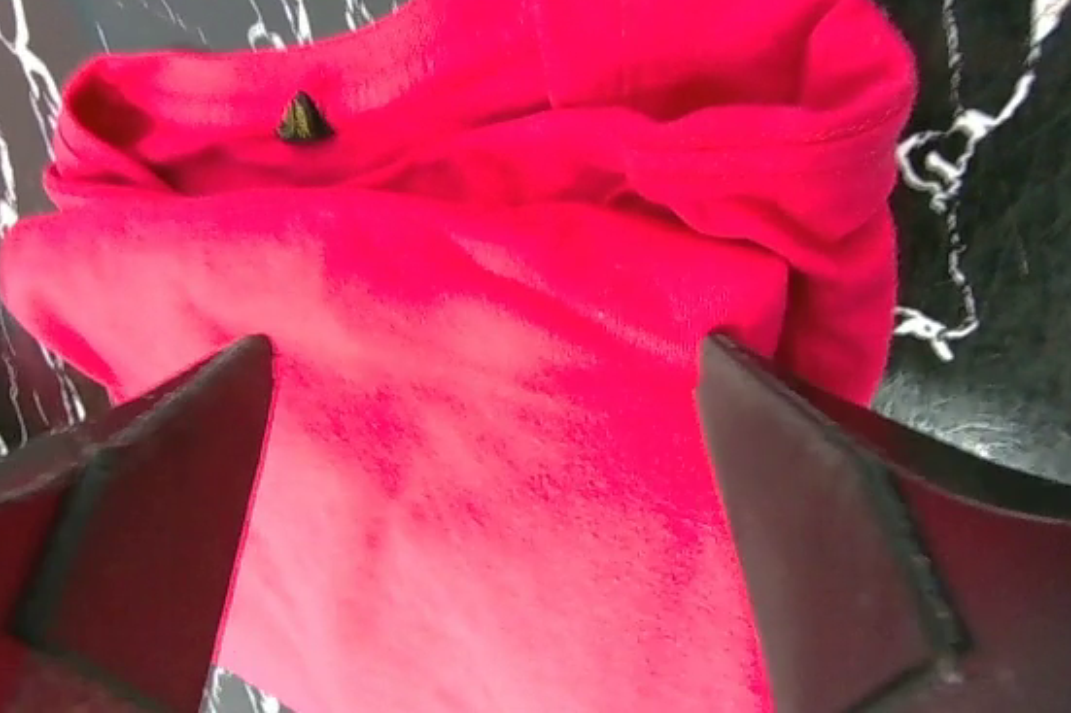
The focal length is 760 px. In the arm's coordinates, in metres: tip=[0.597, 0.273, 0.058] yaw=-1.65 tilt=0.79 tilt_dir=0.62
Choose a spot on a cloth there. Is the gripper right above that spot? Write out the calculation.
Cloth there: at (502, 366)
Where the gripper would land: (509, 336)
Offset right in the image ≈ -0.002 m
Offset up in the image ≈ -0.008 m
Image right, in the arm's axes = (cos(yaw), sin(yaw)) = (cos(-1.65), sin(-1.65)) = (-0.079, -0.997)
Image up, in the arm's axes = (-sin(yaw), cos(yaw)) = (0.997, -0.079)
Move = offset right × image right + offset up × image up = -0.002 × (-0.079, -0.997) + (-0.008) × (0.997, -0.079) = (-0.008, 0.003) m
Goal = tip + move = (0.597, 0.273) + (-0.008, 0.003) = (0.589, 0.276) m
Distance to move = √((-0.008)² + 0.003²) = 0.009 m
Lined up (within 0.02 m)? 0.009 < 0.02, so yes
